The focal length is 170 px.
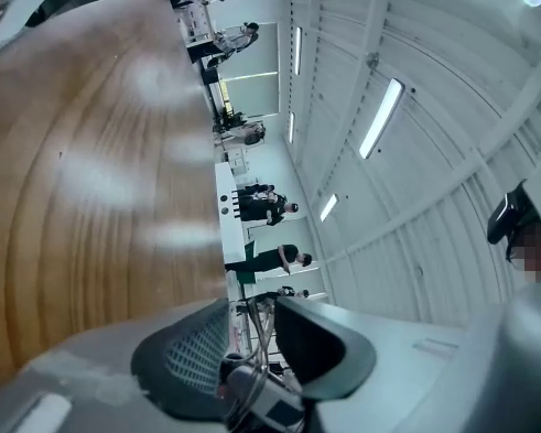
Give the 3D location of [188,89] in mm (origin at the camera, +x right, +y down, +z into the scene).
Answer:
(-260, -429, 433)

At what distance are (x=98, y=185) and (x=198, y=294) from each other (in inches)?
11.79

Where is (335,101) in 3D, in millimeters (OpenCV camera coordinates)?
(1315, -2191, 2799)

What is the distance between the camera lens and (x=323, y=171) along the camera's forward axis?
3618mm

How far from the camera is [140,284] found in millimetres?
159

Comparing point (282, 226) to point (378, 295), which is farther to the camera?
point (282, 226)

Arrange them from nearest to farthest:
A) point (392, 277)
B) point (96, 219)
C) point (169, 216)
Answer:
point (96, 219) < point (169, 216) < point (392, 277)

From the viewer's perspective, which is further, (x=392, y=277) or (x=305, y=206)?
(x=305, y=206)

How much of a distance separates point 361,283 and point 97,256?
382.7 cm

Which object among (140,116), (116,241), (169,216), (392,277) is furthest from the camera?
(392,277)

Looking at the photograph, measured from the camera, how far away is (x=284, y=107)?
13.606ft

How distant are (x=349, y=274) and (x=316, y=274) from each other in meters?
0.873

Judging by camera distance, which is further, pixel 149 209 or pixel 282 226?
pixel 282 226

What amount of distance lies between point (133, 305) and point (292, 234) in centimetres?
409.9

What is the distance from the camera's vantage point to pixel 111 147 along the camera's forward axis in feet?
0.421

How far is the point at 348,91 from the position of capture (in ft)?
6.971

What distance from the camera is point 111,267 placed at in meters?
0.118

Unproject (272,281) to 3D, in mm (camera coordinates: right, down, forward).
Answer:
(76, 1584, 3938)

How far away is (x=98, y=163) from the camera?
0.361ft

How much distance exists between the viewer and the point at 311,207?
4.213 m

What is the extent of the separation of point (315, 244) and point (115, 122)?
4.319 meters

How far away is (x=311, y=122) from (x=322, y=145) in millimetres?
791

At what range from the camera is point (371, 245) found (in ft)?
8.905
